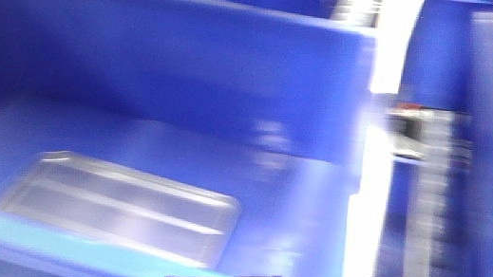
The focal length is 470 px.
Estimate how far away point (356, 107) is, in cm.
38.3
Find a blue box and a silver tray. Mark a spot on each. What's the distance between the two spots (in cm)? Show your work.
Blue box: at (199, 54), depth ≈ 52.4 cm
Silver tray: at (119, 206), depth ≈ 50.0 cm
Gap in the image plane ≈ 19.0 cm
Depth gap = 52.4 - 50.0 = 2.4 cm
Total distance = √(gap in the image plane² + depth gap²) = √(19.0² + 2.4²) = 19.2 cm
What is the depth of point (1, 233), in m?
0.265
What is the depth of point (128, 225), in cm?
48.1
